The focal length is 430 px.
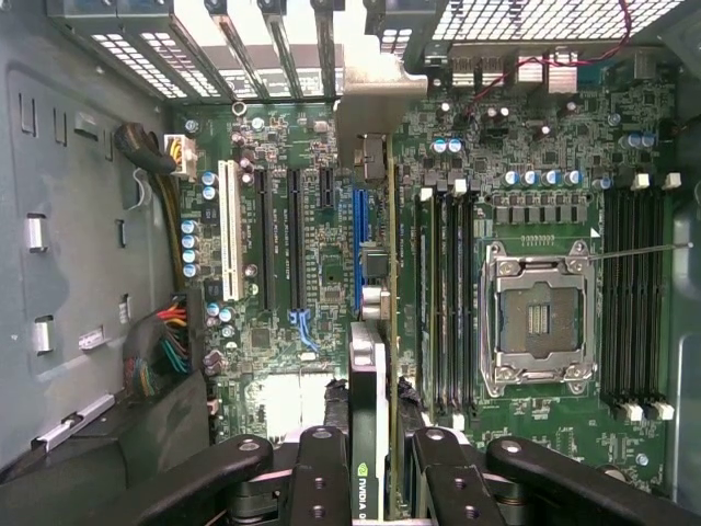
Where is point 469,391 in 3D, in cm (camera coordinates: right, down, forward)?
(7.9, 8.2, 28.4)

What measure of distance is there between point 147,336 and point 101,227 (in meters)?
0.059

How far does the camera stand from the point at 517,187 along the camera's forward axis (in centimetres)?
27.8

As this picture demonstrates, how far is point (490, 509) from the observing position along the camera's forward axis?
75 millimetres

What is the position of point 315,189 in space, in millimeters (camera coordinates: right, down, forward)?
(-21, -50, 276)

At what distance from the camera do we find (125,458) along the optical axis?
0.555 feet

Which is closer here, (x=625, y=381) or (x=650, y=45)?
(x=650, y=45)

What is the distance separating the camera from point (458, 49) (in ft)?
0.799

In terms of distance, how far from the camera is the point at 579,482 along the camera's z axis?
0.277ft

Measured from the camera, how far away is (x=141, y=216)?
0.241 metres

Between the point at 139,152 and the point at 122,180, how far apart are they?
20 millimetres

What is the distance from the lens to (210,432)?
0.935ft

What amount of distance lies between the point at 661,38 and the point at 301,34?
7.74 inches

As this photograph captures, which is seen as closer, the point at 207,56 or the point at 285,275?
the point at 207,56

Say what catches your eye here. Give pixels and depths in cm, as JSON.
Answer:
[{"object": "gpu", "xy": [371, 395], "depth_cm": 13.4}, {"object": "motherboard", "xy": [273, 361], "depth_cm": 28.3}, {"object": "processor socket", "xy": [537, 319], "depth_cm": 28.2}]

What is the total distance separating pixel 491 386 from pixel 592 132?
178 millimetres

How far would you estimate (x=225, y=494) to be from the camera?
0.298ft
